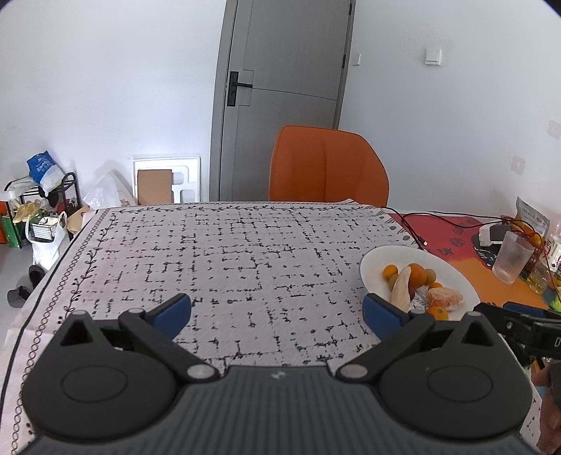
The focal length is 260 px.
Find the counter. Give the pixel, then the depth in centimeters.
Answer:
(217, 259), 37.9 centimeters

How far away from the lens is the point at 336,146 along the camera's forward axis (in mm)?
884

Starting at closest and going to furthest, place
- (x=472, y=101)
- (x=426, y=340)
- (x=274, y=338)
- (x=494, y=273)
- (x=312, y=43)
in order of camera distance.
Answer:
(x=426, y=340), (x=274, y=338), (x=494, y=273), (x=472, y=101), (x=312, y=43)

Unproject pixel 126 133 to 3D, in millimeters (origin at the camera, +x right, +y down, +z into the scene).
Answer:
(-988, -652, 1398)

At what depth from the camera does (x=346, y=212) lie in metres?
0.597

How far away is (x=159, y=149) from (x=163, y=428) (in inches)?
69.43

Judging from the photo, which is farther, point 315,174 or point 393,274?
point 315,174

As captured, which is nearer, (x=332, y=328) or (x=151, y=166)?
(x=332, y=328)

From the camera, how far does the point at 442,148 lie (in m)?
0.908

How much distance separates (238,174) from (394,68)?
120.9cm

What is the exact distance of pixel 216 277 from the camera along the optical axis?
1.122 feet

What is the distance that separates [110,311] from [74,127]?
1.733 m

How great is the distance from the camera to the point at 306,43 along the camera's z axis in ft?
4.573

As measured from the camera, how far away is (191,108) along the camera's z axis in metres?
1.450

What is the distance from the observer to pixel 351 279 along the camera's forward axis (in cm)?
38.3

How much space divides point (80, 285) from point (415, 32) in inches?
61.68

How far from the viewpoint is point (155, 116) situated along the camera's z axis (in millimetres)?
1408

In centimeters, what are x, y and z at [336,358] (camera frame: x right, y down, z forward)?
(6.3, 13.6, 25.6)
